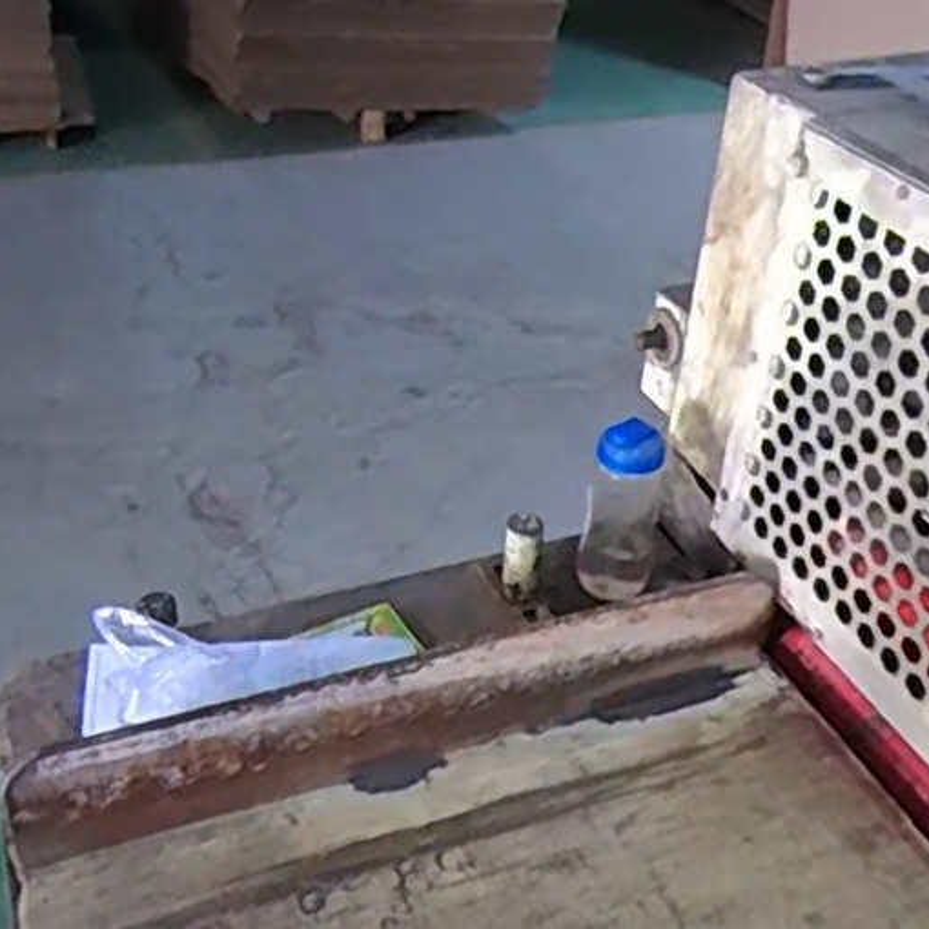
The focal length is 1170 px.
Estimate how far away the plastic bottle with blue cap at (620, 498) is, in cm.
113.7
